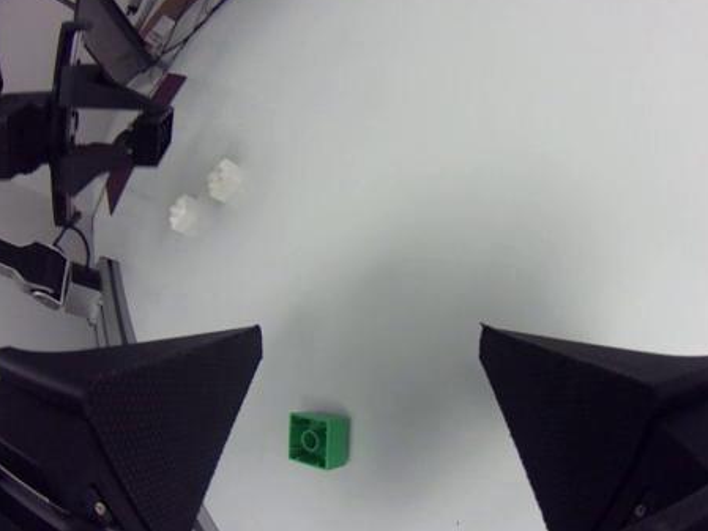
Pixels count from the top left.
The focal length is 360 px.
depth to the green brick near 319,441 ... 19 cm
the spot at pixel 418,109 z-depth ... 24 cm
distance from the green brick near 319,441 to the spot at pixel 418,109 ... 23 cm
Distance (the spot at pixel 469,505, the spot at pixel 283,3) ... 67 cm
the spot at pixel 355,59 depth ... 30 cm
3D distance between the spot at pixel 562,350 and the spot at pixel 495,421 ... 11 cm
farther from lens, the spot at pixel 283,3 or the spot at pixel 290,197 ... the spot at pixel 283,3
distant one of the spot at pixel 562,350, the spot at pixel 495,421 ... the spot at pixel 495,421
